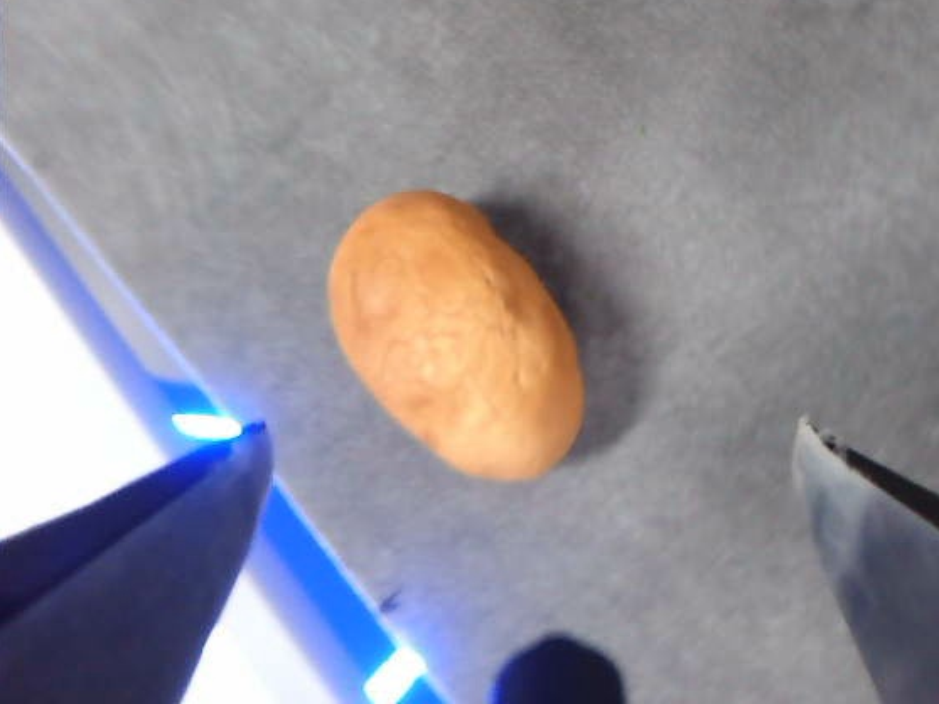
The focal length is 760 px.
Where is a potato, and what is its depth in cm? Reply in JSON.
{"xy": [450, 329], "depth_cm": 20.4}
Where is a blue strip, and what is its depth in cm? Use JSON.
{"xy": [282, 561], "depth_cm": 8.3}
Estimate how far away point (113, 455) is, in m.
0.283
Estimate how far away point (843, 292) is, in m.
0.235
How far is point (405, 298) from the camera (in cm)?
20.8
